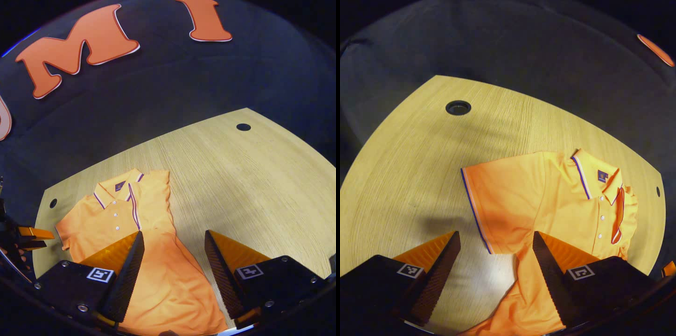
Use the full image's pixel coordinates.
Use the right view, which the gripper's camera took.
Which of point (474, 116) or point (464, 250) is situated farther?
point (474, 116)

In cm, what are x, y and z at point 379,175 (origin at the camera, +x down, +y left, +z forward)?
(1.2, 20.7, 17.5)

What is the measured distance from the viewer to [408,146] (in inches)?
8.26

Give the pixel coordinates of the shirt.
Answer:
(535, 201)

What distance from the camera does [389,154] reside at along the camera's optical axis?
193mm

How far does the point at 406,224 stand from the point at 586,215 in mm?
304

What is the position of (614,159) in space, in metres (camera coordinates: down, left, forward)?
(-0.030, -0.301, 0.343)

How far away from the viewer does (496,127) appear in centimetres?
27.2

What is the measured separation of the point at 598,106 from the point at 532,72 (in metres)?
0.203

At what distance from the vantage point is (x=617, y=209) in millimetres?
273

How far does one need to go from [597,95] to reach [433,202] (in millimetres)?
444

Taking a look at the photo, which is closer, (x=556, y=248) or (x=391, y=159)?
(x=556, y=248)

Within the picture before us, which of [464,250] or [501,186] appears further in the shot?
[501,186]

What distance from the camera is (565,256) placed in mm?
93

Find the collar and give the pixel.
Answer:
(598, 175)

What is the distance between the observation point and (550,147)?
28.6 cm

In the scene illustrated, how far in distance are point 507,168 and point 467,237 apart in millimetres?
136

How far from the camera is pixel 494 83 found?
1.120ft

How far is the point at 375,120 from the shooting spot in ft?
0.726
